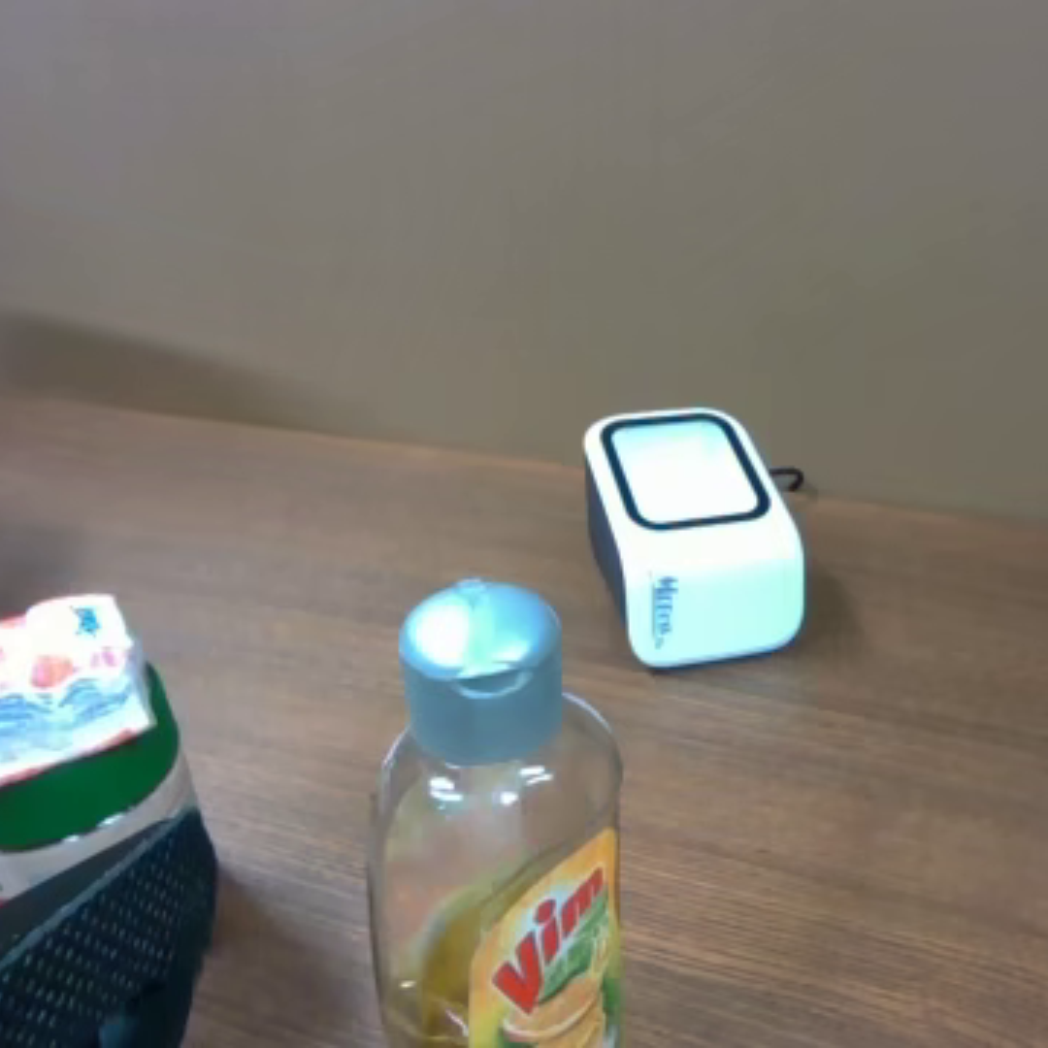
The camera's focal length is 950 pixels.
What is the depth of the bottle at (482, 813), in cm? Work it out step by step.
Actual size ≈ 5.1 cm
Edge pixels: (374, 812), (615, 815)
Size in pixels = √((615 - 374)² + (815 - 812)²) = 241 px
Distance from the camera = focal length · actual size / size in pixels = 950 · 5.1 / 241 = 20.1 cm
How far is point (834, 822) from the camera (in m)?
0.36
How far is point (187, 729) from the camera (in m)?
0.41
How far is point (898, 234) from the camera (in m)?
0.55
